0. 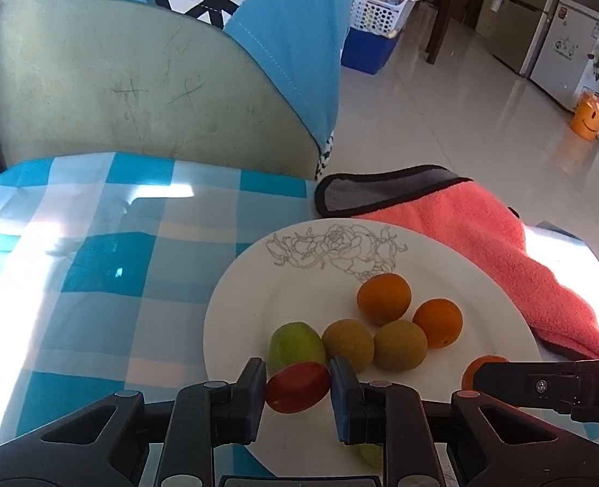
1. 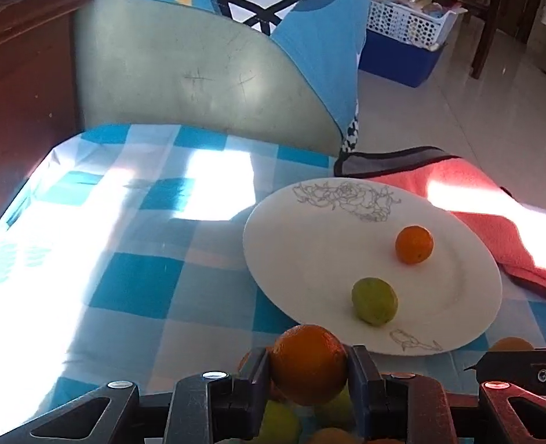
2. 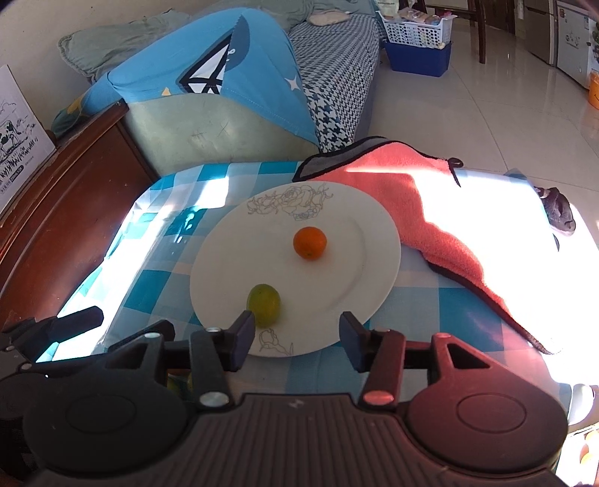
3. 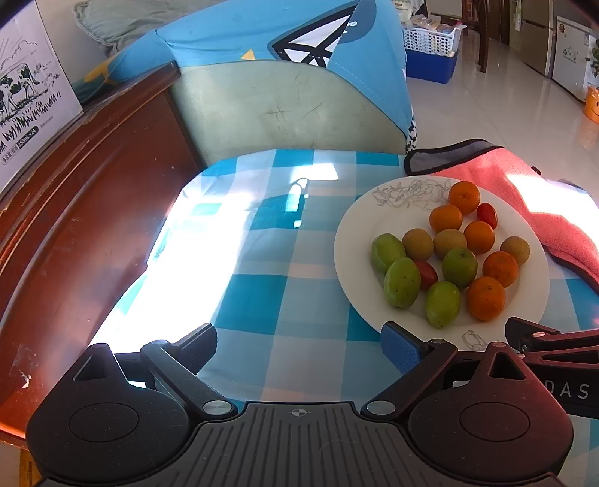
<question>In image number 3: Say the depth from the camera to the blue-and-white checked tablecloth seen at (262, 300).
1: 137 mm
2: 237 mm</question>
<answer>2: 237 mm</answer>
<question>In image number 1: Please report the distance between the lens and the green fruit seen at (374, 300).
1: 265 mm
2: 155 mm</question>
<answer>1: 265 mm</answer>
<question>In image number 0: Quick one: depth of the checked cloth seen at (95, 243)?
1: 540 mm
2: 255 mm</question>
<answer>2: 255 mm</answer>
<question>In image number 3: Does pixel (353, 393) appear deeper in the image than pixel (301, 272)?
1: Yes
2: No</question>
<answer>2: No</answer>
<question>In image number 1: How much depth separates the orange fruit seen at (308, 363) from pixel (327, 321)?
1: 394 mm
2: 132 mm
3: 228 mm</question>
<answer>2: 132 mm</answer>
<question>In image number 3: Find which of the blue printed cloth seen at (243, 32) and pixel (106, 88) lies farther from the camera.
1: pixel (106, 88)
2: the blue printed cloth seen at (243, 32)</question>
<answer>1: pixel (106, 88)</answer>
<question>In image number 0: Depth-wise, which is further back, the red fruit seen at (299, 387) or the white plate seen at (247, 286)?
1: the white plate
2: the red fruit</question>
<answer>1: the white plate</answer>
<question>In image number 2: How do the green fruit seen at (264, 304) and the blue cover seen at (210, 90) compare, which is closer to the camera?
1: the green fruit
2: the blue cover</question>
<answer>1: the green fruit</answer>
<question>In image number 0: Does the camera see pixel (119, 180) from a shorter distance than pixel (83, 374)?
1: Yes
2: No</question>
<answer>2: No</answer>
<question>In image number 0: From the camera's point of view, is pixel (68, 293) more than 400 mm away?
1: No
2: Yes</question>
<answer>1: No</answer>
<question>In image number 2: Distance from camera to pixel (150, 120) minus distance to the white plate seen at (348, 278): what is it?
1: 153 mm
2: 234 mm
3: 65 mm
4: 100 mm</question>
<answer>1: 153 mm</answer>
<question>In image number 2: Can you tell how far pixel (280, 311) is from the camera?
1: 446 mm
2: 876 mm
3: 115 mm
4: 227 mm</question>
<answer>4: 227 mm</answer>
